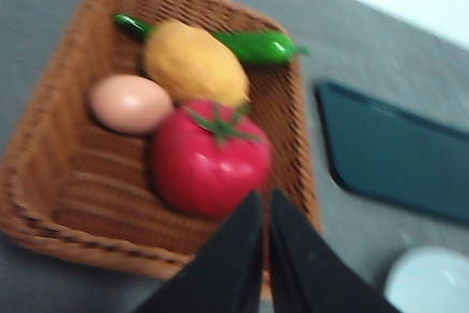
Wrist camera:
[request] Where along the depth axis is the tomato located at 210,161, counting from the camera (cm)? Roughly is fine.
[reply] Around 31 cm.
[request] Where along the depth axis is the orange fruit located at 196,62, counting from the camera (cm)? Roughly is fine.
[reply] Around 39 cm.
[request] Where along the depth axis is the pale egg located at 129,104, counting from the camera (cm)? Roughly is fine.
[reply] Around 35 cm.
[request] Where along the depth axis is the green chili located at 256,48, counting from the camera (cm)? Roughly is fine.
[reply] Around 45 cm.
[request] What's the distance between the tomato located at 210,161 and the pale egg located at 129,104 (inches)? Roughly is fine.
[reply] Around 3 in.
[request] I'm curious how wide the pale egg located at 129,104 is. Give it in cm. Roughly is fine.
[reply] Around 6 cm.
